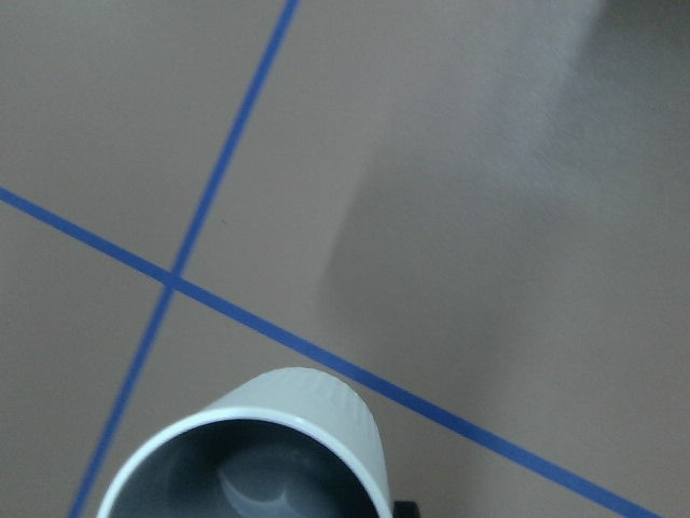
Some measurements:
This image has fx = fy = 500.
[request] Is it the spot at (x=640, y=118) or the spot at (x=16, y=364) that's farther from the camera?
[reply] the spot at (x=16, y=364)
[request] Figure out whether the spot at (x=190, y=48) or the spot at (x=605, y=173) is nearer the camera.
[reply] the spot at (x=605, y=173)
[request] Please determine how far apart the spot at (x=418, y=359) and the spot at (x=605, y=173) are. I need it in mm.
[reply] 167 mm
[request] How far apart, point to point, are the spot at (x=640, y=118) and the spot at (x=663, y=97)? I need it in mm.
[reply] 18 mm
